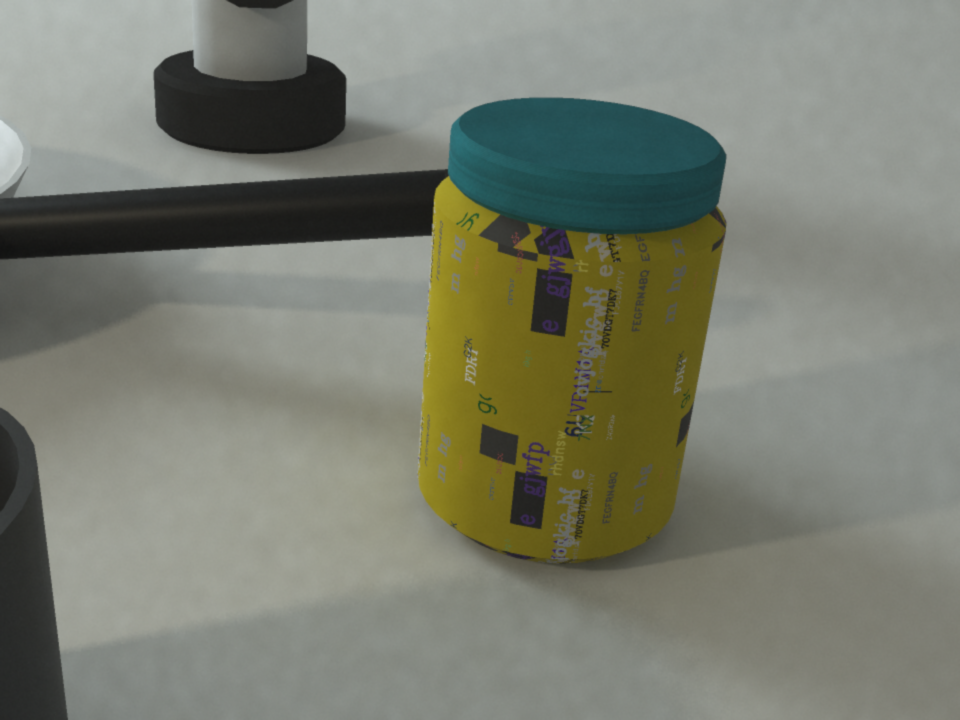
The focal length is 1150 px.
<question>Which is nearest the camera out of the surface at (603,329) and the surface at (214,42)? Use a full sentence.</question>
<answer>Checking the surface at (603,329) against the surface at (214,42), the one with less depth is the surface at (603,329).</answer>
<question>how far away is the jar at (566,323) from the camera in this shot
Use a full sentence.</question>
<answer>The distance from the camera to the jar at (566,323) is 280mm.</answer>
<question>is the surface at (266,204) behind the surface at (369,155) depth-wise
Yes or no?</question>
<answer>No.</answer>
